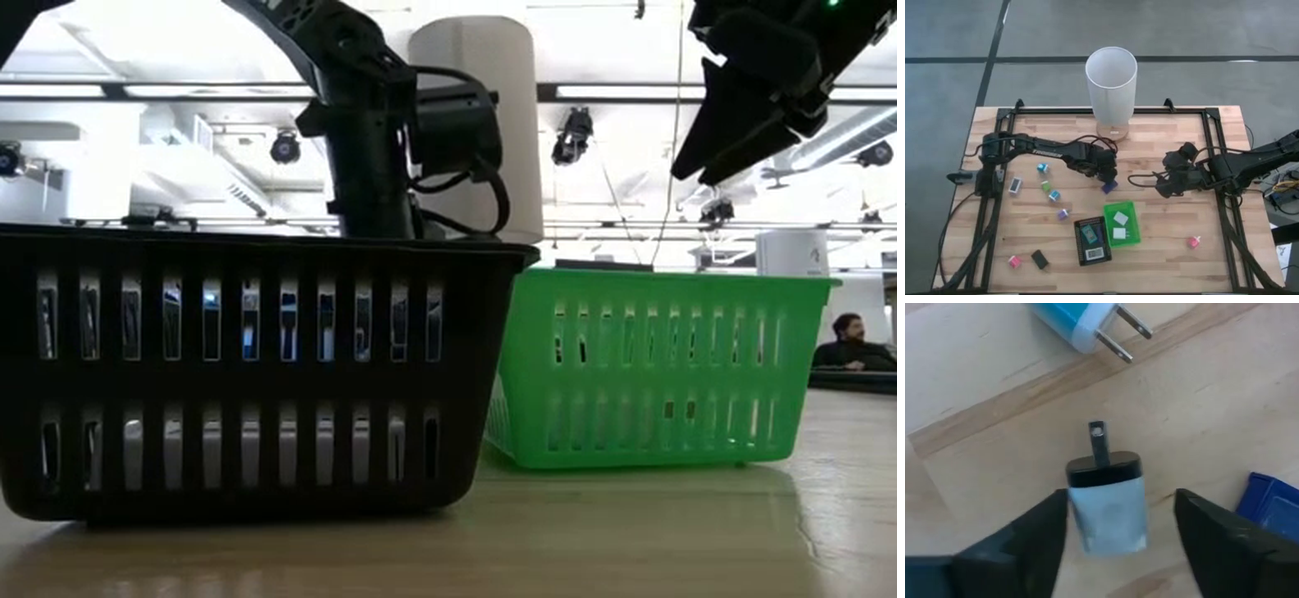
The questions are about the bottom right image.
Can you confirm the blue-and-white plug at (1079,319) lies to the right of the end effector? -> Nope.
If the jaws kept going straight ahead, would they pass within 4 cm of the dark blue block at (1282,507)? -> Nope.
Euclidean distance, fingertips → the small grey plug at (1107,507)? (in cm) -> Looks like 1.6 cm.
